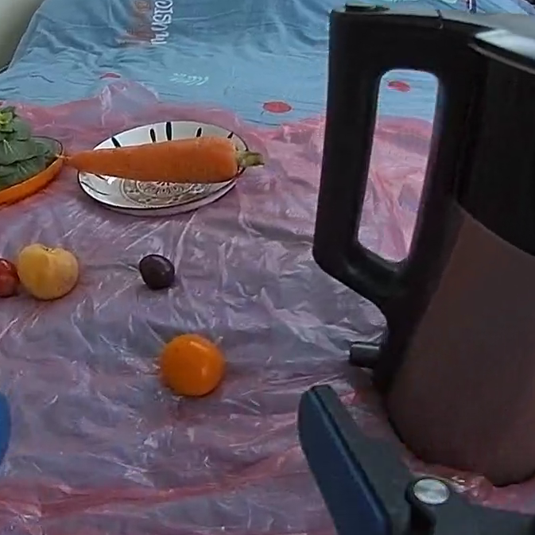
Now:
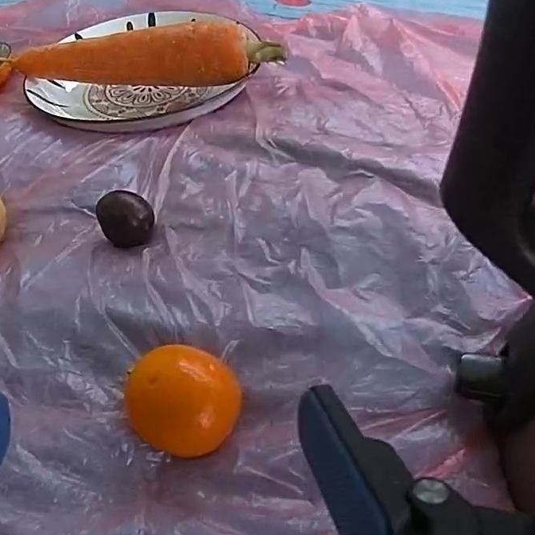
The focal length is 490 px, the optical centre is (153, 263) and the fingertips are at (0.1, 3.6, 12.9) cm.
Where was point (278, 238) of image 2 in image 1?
[248, 282]
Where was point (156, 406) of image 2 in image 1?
[178, 365]
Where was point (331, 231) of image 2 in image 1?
[280, 277]
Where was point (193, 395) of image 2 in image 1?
[198, 357]
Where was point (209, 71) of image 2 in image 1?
[209, 174]
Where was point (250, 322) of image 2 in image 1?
[229, 327]
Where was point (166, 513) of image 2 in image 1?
[183, 424]
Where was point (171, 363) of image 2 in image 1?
[185, 343]
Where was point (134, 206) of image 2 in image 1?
[163, 264]
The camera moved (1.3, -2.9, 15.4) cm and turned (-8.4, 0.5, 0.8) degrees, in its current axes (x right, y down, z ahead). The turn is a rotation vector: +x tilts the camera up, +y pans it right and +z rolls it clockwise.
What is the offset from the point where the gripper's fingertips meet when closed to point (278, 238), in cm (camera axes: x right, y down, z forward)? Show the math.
In image 1: (248, 282)
Lens distortion: small
Corrected for the turn = (248, 282) rotated by (8.4, -0.5, -0.8) degrees = (244, 209)
Shift in x = 244 − 278 = -34 px
Pixels from centre = 244 − 153 = 91 px
Depth = (focal length × move right − pixels from centre × move ahead) ÷ shift = (490 × 1.3 − 91 × 15.4) ÷ (-34) = (637 − 1401.4) ÷ (-34) = -764.4 ÷ (-34) = 22.5 cm
Right of the camera ≈ 5.9 cm
Down from the camera ≈ -1.1 cm
Offset = (right, down, depth) − fingertips = (5.9, -1.1, 22.5) − (0.1, 3.6, 12.9) = (5.8, -4.7, 9.6) cm
If I closed now, would that point be between the fingertips? no
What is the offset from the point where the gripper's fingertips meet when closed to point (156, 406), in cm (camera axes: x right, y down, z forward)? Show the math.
In image 1: (178, 365)
Lens distortion: small
Corrected for the turn = (178, 365) rotated by (8.4, -0.5, -0.8) degrees = (174, 291)
Shift in y = 291 − 406 = -115 px
Pixels from centre = 291 − 263 = 28 px
Depth = (focal length × move down − pixels from centre × move ahead) ÷ shift = (490 × (-2.9) − 28 × 15.4) ÷ (-115) = (-1421 − 431.2) ÷ (-115) = -1852.2 ÷ (-115) = 16.1 cm
Right of the camera ≈ 0.1 cm
Down from the camera ≈ 4.9 cm
Offset = (right, down, depth) − fingertips = (0.1, 4.9, 16.1) − (0.1, 3.6, 12.9) = (0.0, 1.3, 3.2) cm
If I closed now, would that point be between the fingertips? no
